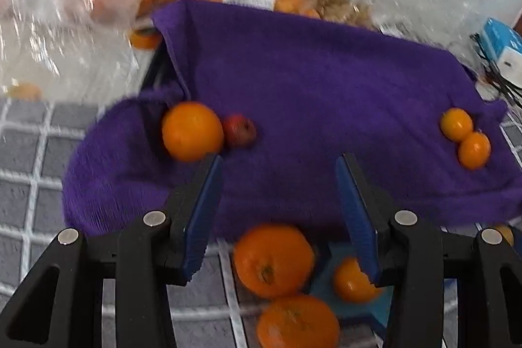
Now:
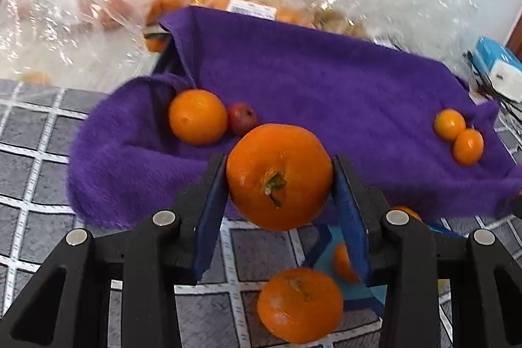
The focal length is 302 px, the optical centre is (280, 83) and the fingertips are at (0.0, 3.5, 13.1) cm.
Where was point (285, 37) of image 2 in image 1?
[285, 29]
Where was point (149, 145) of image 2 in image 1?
[143, 174]
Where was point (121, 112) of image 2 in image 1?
[112, 142]
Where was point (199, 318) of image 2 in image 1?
[202, 341]
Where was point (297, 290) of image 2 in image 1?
[294, 320]
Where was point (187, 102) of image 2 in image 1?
[180, 118]
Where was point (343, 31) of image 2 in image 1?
[348, 18]
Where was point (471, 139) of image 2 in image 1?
[478, 142]
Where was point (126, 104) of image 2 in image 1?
[117, 131]
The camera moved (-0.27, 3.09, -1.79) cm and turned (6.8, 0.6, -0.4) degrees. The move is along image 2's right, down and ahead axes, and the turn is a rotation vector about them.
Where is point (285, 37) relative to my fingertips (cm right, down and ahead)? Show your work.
In image 1: (285, 29)
Lens distortion: small
Without the rotation = (285, 29) rotated by (-6.8, -0.6, 0.4) degrees = (282, 65)
Disparity in y = 65 − 37 = 28 px
Pixels from centre = 65 − 83 = -18 px
Depth = (focal length × move down − pixels from centre × move ahead) ÷ disparity = (302 × 3.09 − (-18) × (-1.79)) ÷ 28 = (933.18 − 32.22) ÷ 28 = 900.96 ÷ 28 = 32.2 cm
Right of the camera = (x − centre x) × depth ÷ focal length = (285 − 280) × 32.2 ÷ 302 = 0.5 cm
Down from the camera = (y − centre y) × depth ÷ focal length = (37 − 83) × 32.2 ÷ 302 = -4.9 cm
Offset = (right, down, depth) − fingertips = (0.5, -4.9, 32.2) − (0.0, 3.5, 13.1) = (0.5, -8.4, 19.1) cm
Would the fingertips close on that exact spot? no
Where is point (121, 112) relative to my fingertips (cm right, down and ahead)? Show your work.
In image 1: (112, 142)
Lens distortion: noticeable, but triangulation still works here
Without the rotation = (112, 142) rotated by (-6.8, -0.6, 0.4) degrees = (102, 180)
Disparity in y = 180 − 112 = 68 px
Pixels from centre = 180 − 83 = 97 px
Depth = (focal length × move down − pixels from centre × move ahead) ÷ disparity = (302 × 3.09 − 97 × (-1.79)) ÷ 68 = (933.18 − (-173.63)) ÷ 68 = 1106.81 ÷ 68 = 16.3 cm
Right of the camera ≈ -9.5 cm
Down from the camera ≈ 1.7 cm
Offset = (right, down, depth) − fingertips = (-9.5, 1.7, 16.3) − (0.0, 3.5, 13.1) = (-9.5, -1.8, 3.2) cm
Would the fingertips close on that exact spot? no
